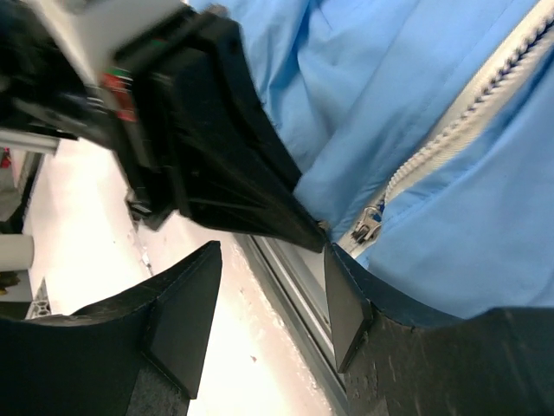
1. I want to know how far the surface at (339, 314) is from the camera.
about 10.5 centimetres
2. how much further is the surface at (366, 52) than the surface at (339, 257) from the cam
about 6.7 centimetres
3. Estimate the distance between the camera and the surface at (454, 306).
about 13.7 centimetres
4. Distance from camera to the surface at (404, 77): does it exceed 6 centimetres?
yes
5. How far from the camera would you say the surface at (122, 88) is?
about 12.6 centimetres
